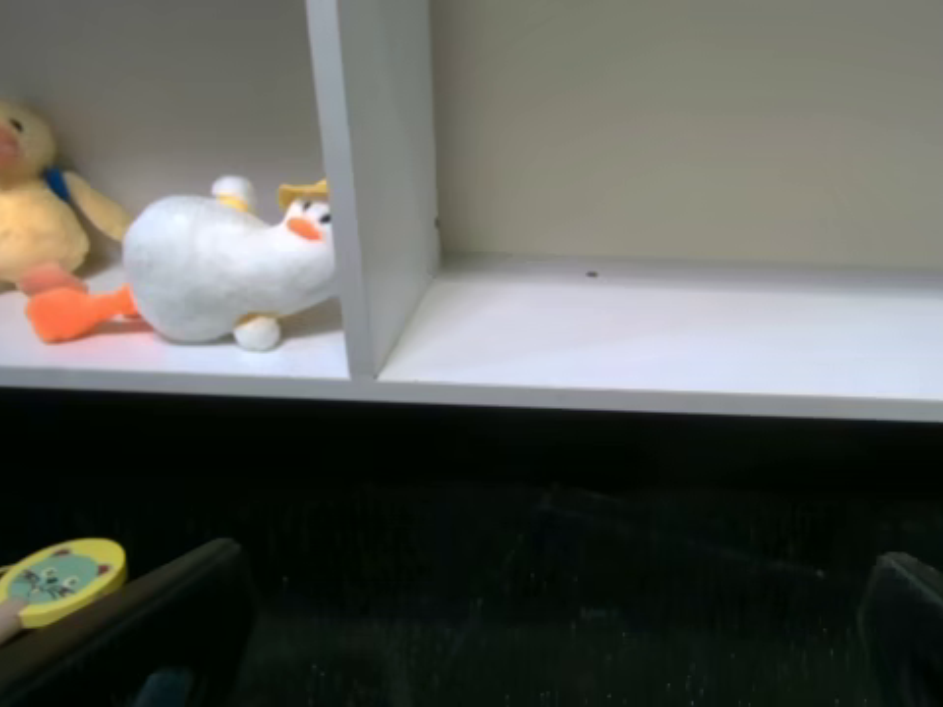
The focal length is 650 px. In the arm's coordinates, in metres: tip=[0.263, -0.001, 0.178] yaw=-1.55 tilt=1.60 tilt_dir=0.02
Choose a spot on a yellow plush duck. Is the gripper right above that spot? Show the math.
Yellow plush duck: at (22, 242)
Where the gripper would land: below the image
Error right in the image ≈ -0.325 m
Error up in the image ≈ 0.289 m
Image right, in the arm's axes = (cos(yaw), sin(yaw)) = (cos(-1.55), sin(-1.55)) = (0.021, -1.000)
Image up, in the arm's axes = (-sin(yaw), cos(yaw)) = (1.000, 0.021)
Move = error right · image right + error up · image up = -0.325 · (0.021, -1.000) + 0.289 · (1.000, 0.021) = (0.282, 0.331) m
Goal = tip + move = (0.263, -0.001) + (0.282, 0.331) = (0.545, 0.330) m
Length of the move = √(0.282² + 0.331²) = 0.435 m
Lined up (within 0.02 m)? 0.435 ≥ 0.02, so no
